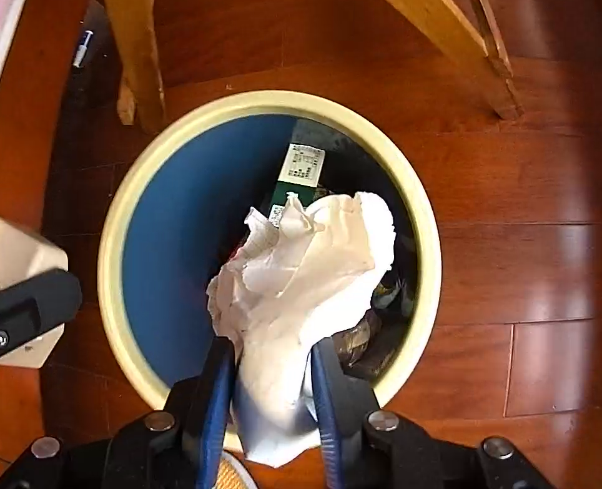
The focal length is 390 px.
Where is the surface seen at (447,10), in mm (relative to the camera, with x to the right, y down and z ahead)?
(114, -176, 237)

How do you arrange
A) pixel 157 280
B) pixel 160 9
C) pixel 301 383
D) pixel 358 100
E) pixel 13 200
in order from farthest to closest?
pixel 160 9, pixel 358 100, pixel 13 200, pixel 157 280, pixel 301 383

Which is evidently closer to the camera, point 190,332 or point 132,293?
point 132,293

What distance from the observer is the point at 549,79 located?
413 millimetres

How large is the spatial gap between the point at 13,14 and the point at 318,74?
416mm

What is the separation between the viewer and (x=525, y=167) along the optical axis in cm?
42.0

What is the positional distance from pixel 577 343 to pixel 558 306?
59 mm

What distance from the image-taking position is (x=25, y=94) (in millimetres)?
357

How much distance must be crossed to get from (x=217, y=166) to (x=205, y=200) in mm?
43

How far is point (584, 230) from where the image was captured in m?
0.393

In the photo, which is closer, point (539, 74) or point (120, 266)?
point (120, 266)

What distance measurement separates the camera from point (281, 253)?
13.7 cm

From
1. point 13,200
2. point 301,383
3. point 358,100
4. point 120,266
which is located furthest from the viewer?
point 358,100

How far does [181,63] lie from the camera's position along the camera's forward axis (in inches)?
21.72

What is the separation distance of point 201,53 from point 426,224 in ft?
1.612

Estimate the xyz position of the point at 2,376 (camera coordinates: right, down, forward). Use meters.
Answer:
(-0.359, 0.164, 0.344)

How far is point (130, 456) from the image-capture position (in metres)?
0.061

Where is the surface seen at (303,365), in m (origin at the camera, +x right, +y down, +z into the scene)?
(0.001, 0.036, 0.110)

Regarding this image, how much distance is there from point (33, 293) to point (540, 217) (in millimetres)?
497

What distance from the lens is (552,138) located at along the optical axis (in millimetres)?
410

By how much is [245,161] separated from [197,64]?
1.079 ft

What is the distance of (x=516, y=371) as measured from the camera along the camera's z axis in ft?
1.339

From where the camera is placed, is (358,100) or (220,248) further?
(358,100)
